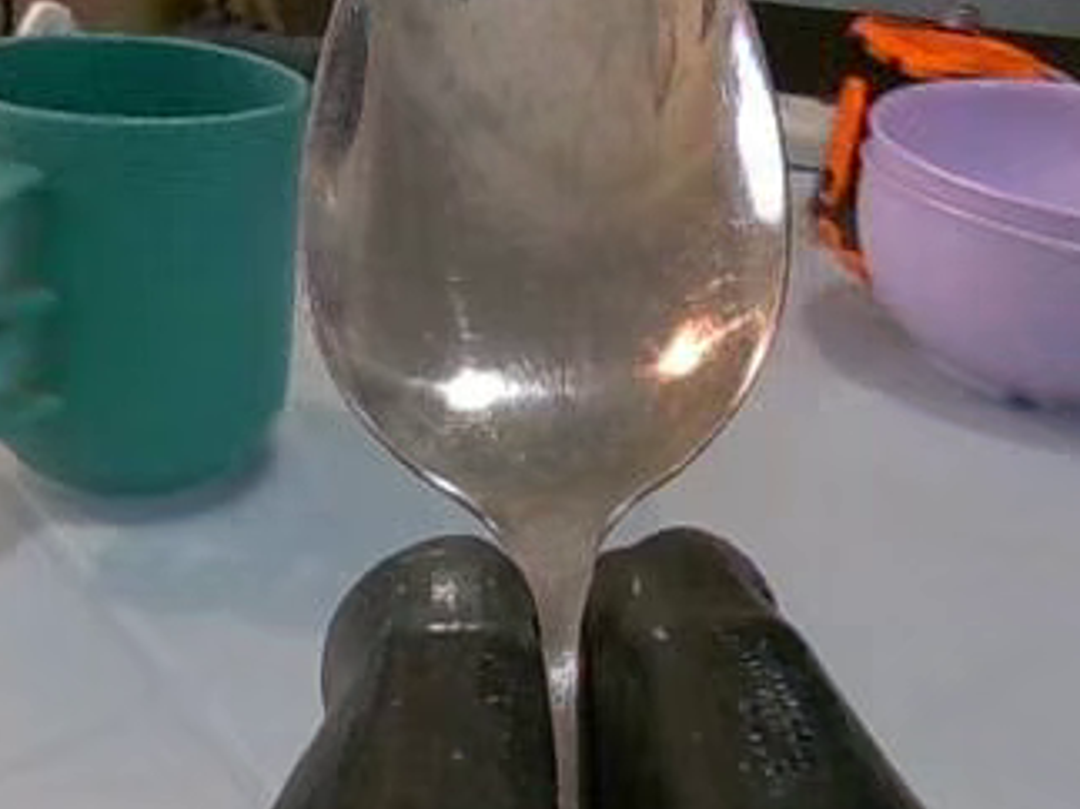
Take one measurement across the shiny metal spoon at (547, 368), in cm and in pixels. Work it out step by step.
Real span ≈ 3.7 cm
Edge pixels: (324, 346), (746, 389)
Span in the image = √((746 - 324)² + (389 - 346)²) = 424 px
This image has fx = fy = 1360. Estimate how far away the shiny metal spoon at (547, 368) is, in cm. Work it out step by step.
Depth = focal length · real span / span in the image = 1360 · 3.7 / 424 = 11.9 cm
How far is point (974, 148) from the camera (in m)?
0.465
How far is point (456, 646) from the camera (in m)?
0.079
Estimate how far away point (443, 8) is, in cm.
11.5
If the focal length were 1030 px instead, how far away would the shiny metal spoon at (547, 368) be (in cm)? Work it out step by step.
Depth = focal length · real span / span in the image = 1030 · 3.7 / 424 = 9.0 cm
